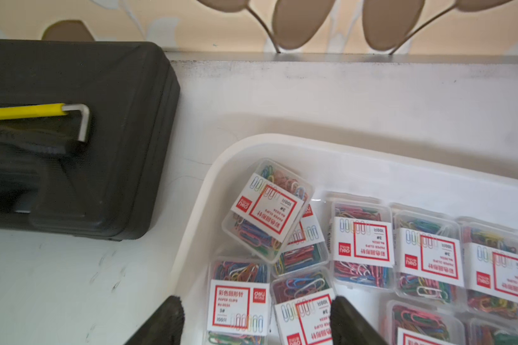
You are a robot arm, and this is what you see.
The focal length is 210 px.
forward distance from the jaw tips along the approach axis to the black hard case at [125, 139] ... 11.7 centimetres
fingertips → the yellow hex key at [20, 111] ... 25.0 centimetres
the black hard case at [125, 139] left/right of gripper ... Left
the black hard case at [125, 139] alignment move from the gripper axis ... Left: 11.2 centimetres, then up: 4.2 centimetres
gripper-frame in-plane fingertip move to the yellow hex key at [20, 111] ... Left: 20.5 centimetres, then up: 6.1 centimetres
